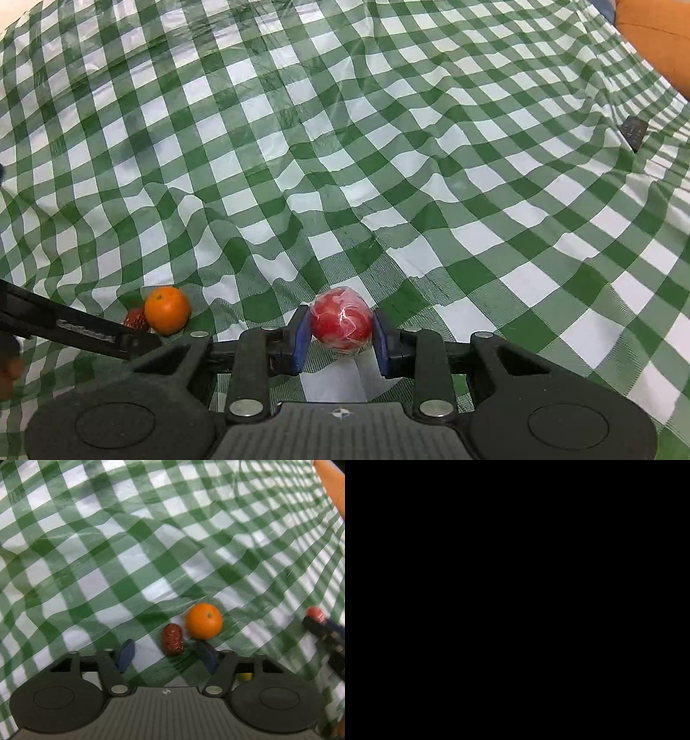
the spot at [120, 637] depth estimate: 16.5cm
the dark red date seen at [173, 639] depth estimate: 15.2cm
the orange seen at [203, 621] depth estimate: 14.9cm
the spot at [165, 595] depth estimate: 18.7cm
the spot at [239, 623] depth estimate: 16.5cm
